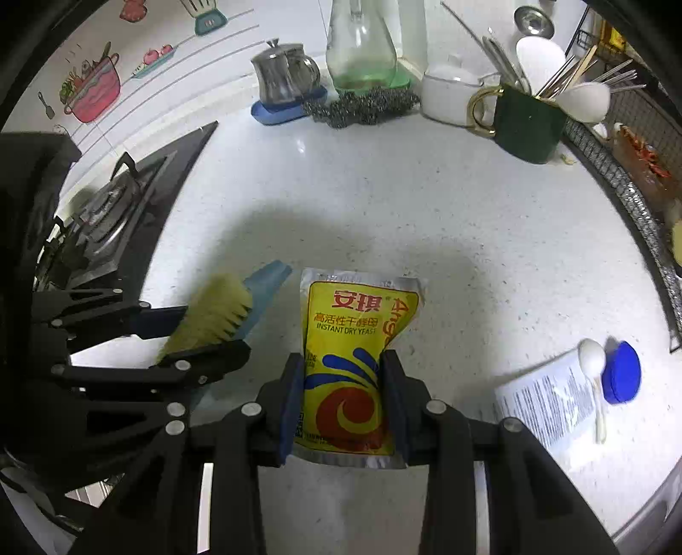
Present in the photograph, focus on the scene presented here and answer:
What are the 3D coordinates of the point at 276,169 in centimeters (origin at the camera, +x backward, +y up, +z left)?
(-25.9, 13.6, 7.4)

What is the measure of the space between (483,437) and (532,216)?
205mm

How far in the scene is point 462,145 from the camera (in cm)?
23.5

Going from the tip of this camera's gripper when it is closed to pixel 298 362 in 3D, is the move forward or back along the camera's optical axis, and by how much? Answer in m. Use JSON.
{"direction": "back", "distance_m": 0.024}

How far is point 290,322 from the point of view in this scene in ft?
0.57

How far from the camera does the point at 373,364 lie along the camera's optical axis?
0.368 ft

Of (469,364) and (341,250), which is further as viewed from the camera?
(341,250)

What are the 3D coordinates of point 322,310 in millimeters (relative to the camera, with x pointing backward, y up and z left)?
(-124, -8, 10)

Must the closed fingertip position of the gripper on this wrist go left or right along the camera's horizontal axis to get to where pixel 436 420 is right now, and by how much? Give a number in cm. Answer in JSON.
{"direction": "right", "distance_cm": 2.7}

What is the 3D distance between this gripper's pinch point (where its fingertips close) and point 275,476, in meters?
0.09

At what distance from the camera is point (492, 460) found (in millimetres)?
58

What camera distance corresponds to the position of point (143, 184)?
0.947 ft

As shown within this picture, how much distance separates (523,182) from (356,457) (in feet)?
0.90

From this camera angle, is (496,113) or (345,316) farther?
(496,113)

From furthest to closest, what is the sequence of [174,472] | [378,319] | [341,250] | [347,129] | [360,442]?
[347,129] > [341,250] > [378,319] > [360,442] > [174,472]

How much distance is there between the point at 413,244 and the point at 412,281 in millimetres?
66

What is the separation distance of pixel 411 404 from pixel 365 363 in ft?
0.12

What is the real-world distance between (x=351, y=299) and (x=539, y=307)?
0.14 meters

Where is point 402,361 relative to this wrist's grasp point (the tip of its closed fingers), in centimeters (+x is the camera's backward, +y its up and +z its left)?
(-2.2, -0.6, -3.5)

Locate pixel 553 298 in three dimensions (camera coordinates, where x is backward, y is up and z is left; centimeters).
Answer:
(-14.7, -0.4, -15.6)

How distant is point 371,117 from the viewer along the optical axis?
0.27 meters

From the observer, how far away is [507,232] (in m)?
0.18

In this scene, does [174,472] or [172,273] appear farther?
[172,273]

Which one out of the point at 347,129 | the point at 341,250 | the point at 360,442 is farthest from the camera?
the point at 347,129

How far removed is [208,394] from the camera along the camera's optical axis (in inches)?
6.32

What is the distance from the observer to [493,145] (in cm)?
23.0

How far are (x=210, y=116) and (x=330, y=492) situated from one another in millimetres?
597
